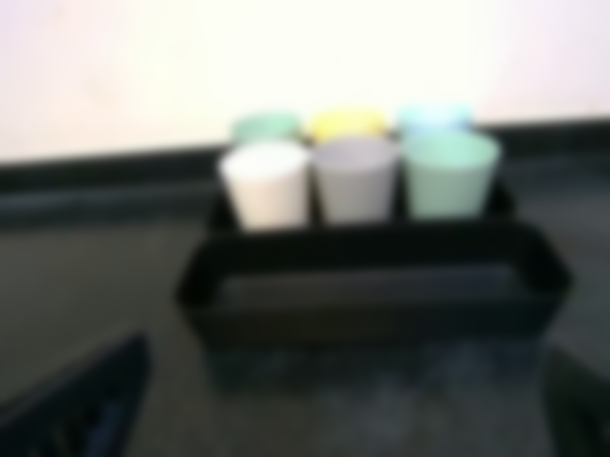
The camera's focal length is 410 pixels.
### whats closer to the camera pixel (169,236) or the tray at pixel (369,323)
tray at pixel (369,323)

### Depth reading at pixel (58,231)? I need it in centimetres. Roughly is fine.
46

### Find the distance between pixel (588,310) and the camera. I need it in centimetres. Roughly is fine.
29

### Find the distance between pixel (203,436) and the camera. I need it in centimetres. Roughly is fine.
24

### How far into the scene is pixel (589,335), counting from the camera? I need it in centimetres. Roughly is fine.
27

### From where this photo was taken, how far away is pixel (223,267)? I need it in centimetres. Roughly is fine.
35

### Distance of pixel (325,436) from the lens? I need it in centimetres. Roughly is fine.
23

